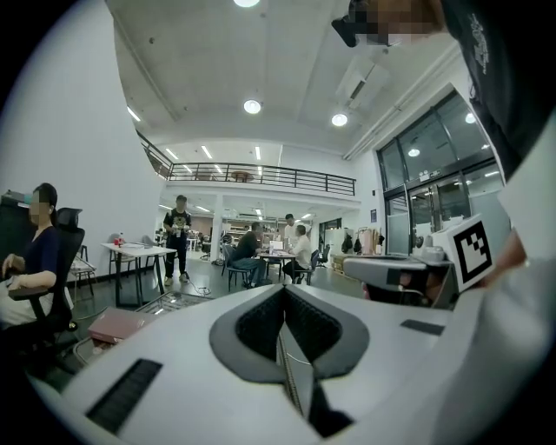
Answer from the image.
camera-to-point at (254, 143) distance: 5.44m.
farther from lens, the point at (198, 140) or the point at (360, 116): The point at (198, 140).
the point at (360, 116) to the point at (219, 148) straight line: 6.20m.
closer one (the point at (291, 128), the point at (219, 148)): The point at (291, 128).
